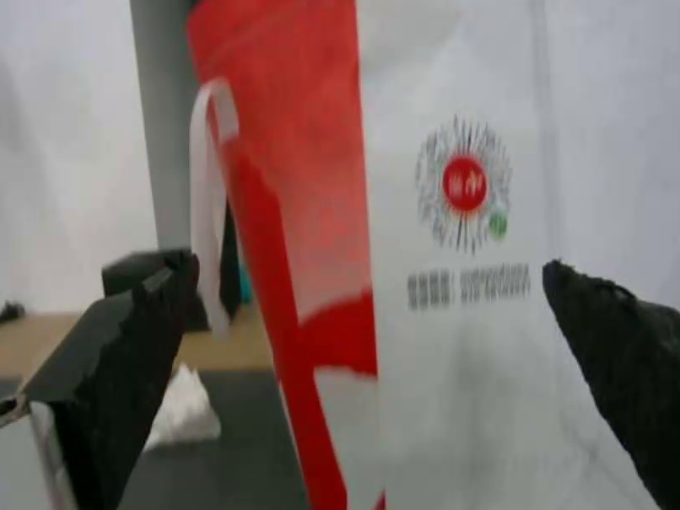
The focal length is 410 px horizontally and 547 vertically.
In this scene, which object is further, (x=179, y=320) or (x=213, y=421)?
(x=213, y=421)

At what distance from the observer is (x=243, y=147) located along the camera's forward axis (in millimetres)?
233

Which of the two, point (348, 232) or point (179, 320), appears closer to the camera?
point (179, 320)

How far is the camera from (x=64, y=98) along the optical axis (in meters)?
0.816

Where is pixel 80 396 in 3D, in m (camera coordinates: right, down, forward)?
(-0.046, 0.019, 0.071)

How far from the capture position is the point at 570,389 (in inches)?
7.74

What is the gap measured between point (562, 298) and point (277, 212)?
144mm

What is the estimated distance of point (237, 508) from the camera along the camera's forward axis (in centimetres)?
33.3

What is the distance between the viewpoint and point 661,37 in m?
0.194

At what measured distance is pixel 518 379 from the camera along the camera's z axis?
193 millimetres

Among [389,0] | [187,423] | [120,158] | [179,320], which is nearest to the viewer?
[179,320]

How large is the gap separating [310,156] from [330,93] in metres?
0.024

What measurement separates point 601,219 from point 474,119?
2.84 inches

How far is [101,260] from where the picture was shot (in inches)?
33.31

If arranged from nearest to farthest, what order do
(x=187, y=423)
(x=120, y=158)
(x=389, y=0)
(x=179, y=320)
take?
(x=179, y=320) → (x=389, y=0) → (x=187, y=423) → (x=120, y=158)

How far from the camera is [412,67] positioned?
7.32 inches

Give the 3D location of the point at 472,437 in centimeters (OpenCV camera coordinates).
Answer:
(6.3, 6.5, 19.3)

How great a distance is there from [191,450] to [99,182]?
60.1cm

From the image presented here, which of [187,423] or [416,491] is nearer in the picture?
[416,491]

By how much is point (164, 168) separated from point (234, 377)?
48.0cm

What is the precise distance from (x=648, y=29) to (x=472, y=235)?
11.1cm

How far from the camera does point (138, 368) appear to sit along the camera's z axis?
8.8 centimetres

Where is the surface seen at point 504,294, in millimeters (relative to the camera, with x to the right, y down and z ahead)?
(77, 14, 191)
